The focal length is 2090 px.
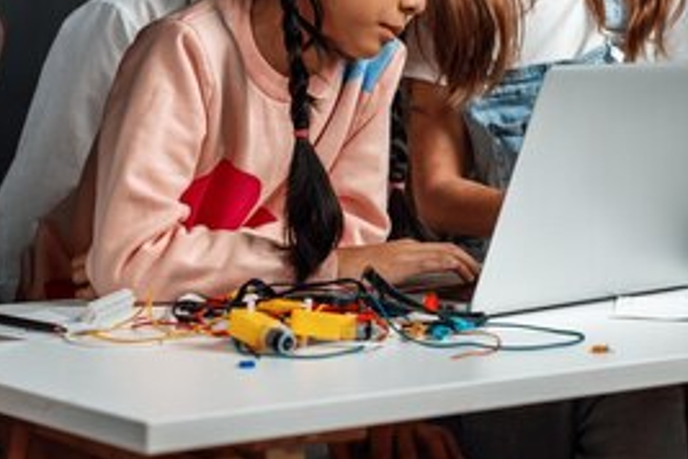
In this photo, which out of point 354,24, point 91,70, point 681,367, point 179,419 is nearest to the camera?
point 179,419

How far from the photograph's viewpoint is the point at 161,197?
2.07m

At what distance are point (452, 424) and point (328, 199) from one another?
0.56 metres

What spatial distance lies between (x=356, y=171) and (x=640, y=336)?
49 cm

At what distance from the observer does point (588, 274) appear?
6.86ft

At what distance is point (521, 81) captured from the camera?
2.55 metres

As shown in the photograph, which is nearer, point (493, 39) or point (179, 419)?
point (179, 419)

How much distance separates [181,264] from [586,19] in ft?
2.49

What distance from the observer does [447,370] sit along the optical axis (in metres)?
1.75

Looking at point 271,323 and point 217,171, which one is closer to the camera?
point 271,323

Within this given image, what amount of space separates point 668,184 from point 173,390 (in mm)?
676

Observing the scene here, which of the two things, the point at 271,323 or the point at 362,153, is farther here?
the point at 362,153

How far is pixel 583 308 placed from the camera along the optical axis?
6.91ft

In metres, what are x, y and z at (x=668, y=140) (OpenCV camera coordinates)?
(0.32, -0.09, 2.07)

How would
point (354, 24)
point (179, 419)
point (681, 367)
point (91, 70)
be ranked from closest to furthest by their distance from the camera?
point (179, 419) → point (681, 367) → point (354, 24) → point (91, 70)

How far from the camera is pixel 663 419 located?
2433mm

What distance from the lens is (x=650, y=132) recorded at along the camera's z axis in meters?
2.05

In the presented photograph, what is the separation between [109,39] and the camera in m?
2.65

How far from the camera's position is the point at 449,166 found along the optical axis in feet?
8.43

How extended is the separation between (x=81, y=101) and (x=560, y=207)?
2.87 feet

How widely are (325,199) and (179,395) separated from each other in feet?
1.84

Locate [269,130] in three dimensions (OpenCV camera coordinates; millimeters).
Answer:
(-77, -103, 2182)

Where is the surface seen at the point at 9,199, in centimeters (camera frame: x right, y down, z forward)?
(-43, -4, 272)
